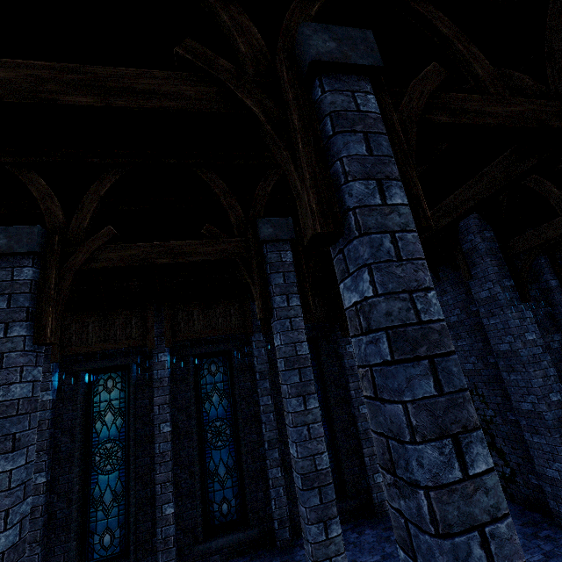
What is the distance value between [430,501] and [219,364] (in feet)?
27.5

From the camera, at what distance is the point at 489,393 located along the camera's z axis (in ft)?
27.7

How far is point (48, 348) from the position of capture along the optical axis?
7965 mm

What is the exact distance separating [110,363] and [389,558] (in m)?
8.76

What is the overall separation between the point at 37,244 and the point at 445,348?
17.5ft

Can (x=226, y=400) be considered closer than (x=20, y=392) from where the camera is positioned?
No

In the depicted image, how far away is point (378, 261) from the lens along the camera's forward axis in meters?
1.78

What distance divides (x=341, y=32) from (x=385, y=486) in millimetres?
3358

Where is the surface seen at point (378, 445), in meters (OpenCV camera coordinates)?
(0.62, 1.04, 1.77)

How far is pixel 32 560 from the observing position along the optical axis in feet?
21.6

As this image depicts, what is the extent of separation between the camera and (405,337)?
1647mm

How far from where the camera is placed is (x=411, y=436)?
4.93ft

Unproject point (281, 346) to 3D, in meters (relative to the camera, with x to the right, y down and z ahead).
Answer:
(0.01, 1.06, 4.57)

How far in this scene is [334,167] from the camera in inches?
80.7

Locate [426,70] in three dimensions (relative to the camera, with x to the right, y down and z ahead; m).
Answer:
(1.44, -2.08, 2.78)

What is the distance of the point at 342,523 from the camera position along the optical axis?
8227mm

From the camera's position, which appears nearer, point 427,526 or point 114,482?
point 427,526

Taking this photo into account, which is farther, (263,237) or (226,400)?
(226,400)

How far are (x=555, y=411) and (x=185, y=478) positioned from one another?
9648 mm

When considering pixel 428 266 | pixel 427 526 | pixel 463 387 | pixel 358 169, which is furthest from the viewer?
pixel 428 266

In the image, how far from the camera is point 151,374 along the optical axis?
8.49 metres

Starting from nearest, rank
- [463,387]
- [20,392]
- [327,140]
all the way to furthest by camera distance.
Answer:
1. [463,387]
2. [327,140]
3. [20,392]

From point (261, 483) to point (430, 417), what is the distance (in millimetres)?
8503
